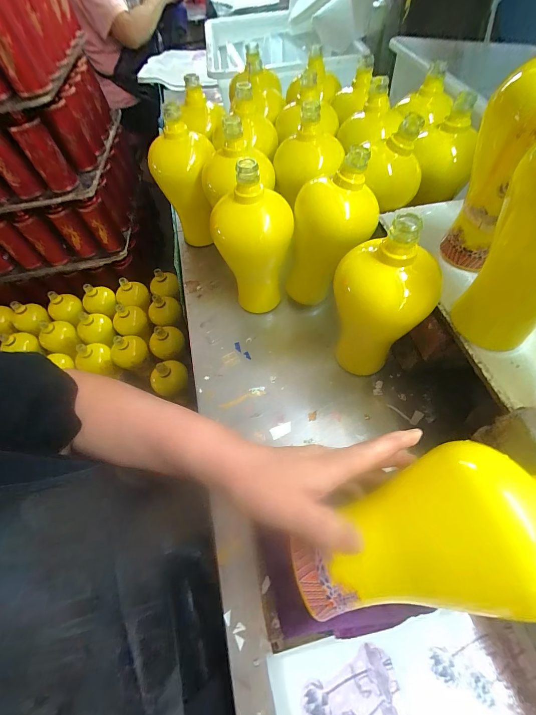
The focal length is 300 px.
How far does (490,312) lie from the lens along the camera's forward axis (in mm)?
275

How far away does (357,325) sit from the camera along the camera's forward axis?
0.362 meters

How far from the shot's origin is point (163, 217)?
1411 mm

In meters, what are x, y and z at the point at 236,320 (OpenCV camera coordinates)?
(-0.051, -0.060, 0.492)

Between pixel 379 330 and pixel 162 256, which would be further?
pixel 162 256

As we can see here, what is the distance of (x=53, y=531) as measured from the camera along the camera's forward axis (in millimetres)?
205

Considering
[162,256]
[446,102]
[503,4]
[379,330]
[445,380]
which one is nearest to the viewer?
[379,330]

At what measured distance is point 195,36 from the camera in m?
0.996

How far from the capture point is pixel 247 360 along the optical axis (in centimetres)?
45.1

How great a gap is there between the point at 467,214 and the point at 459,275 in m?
0.070

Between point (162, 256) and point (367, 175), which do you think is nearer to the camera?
point (367, 175)

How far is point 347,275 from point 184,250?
1.267ft

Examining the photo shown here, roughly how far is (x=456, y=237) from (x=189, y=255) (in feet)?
1.470

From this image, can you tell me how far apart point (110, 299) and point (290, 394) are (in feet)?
2.995

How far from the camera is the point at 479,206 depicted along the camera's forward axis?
0.299m

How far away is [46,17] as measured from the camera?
2.353 feet

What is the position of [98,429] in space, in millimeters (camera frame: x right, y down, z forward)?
(-168, 72, 299)

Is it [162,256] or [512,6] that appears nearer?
[512,6]

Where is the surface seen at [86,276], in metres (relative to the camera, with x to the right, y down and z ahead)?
(-0.681, -0.306, 1.130)

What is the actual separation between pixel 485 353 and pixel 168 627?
356mm

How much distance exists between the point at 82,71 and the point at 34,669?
127.7 centimetres

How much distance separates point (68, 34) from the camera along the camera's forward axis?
76.2 cm

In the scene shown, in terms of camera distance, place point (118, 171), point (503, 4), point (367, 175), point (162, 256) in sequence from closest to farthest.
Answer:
point (367, 175) → point (503, 4) → point (118, 171) → point (162, 256)
